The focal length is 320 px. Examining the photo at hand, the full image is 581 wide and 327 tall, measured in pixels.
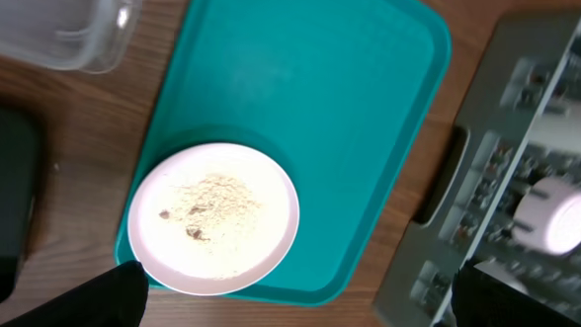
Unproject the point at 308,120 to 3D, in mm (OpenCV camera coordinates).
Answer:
(22, -52, 383)

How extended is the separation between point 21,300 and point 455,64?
1.909ft

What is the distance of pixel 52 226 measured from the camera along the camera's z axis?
330mm

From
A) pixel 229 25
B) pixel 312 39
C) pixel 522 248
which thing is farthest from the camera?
pixel 522 248

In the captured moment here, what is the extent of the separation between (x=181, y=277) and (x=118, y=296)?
1.056 ft

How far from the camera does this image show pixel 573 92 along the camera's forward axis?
39.9 centimetres

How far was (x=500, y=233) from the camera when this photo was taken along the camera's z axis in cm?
51.8

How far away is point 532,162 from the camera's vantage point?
481 millimetres

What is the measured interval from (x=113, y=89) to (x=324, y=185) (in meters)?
0.257

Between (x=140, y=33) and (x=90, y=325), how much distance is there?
29.7 centimetres

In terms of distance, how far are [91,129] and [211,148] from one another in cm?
11.5

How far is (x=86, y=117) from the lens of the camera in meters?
0.312

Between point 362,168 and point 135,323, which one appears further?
point 362,168

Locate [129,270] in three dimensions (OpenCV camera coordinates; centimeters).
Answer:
(-4.4, 2.9, 8.8)

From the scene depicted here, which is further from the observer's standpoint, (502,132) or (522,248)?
(522,248)

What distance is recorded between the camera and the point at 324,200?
0.421m

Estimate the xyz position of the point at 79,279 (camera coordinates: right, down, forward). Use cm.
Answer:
(-22.9, 12.6, 35.4)

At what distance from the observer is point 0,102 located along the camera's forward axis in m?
0.290

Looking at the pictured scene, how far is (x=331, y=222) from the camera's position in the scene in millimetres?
434

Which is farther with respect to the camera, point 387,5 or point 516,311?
point 387,5

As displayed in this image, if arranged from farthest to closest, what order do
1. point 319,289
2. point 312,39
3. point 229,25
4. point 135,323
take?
point 319,289, point 312,39, point 229,25, point 135,323

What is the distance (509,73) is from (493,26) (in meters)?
0.080

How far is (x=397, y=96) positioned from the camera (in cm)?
41.1
